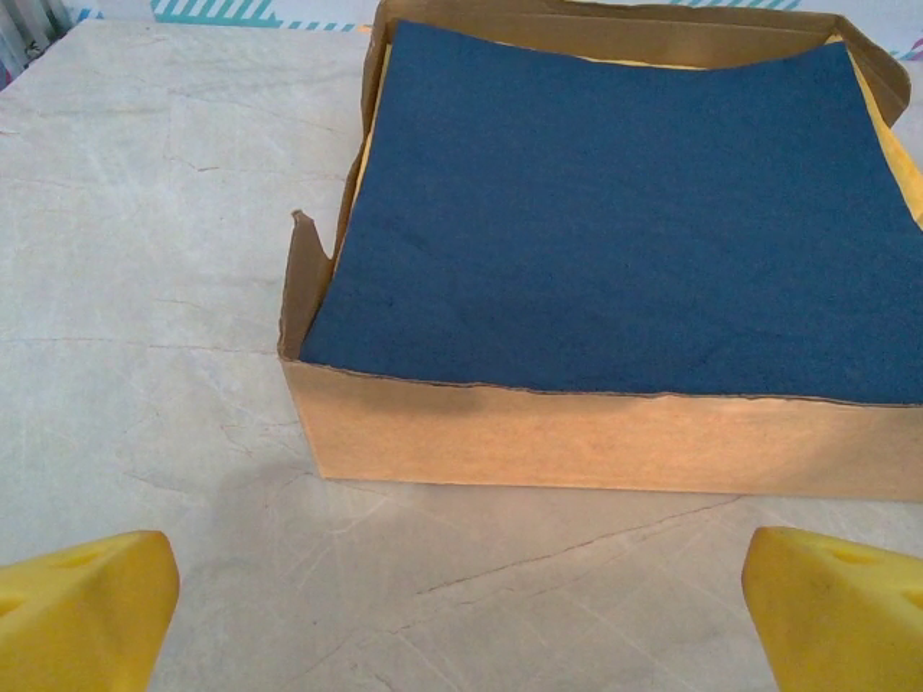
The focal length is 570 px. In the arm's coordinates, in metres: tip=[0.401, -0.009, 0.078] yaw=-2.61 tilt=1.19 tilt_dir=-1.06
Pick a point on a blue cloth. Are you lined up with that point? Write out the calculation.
Blue cloth: at (571, 224)
Going straight down, the gripper lands at: (446, 656)
Offset right in the picture ~ 0.041 m
Offset up in the picture ~ 0.125 m
Picture right, in the arm's axes = (cos(yaw), sin(yaw)) = (cos(-2.61), sin(-2.61)) = (-0.862, -0.507)
Picture up, in the arm's axes = (-sin(yaw), cos(yaw)) = (0.507, -0.862)
Move = offset right * picture right + offset up * picture up = 0.041 * (-0.862, -0.507) + 0.125 * (0.507, -0.862) = (0.028, -0.129) m
New position = tip + move = (0.401, -0.009) + (0.028, -0.129) = (0.429, -0.138) m
Distance to move = sqrt(0.028**2 + (-0.129)**2) = 0.132 m
Lined up (within 0.02 m)? 0.132 >= 0.02, so no
